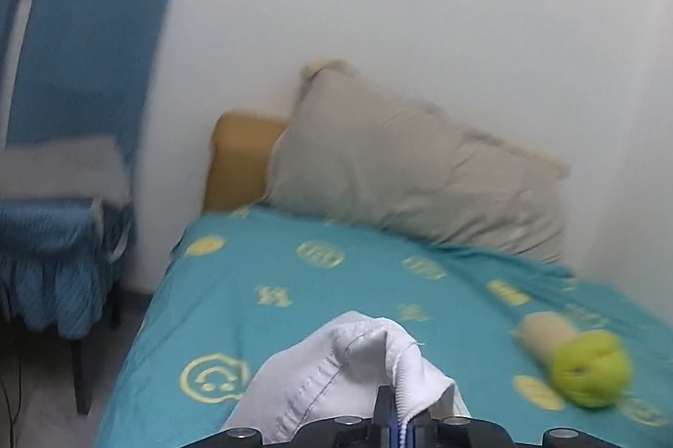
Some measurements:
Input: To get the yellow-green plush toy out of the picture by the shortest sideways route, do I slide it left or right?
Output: right
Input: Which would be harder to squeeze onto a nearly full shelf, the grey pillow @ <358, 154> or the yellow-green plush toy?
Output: the grey pillow
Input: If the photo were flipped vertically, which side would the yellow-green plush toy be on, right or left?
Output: right
